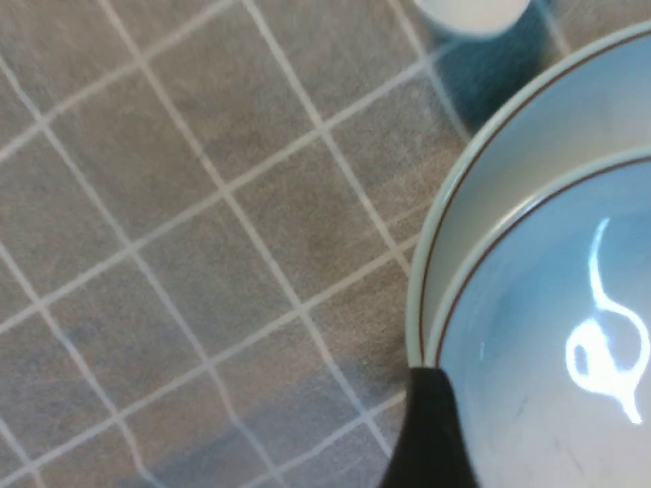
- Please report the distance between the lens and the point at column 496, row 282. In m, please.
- About 0.195 meters from the camera.
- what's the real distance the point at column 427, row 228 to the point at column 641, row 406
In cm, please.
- Estimated: 9.8 centimeters.
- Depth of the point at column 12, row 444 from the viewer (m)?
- The camera is 0.232 meters from the point at column 12, row 444.
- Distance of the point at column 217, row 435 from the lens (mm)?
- Around 225 millimeters.
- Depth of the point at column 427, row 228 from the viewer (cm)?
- 18.9 centimeters.
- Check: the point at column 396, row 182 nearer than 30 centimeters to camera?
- yes
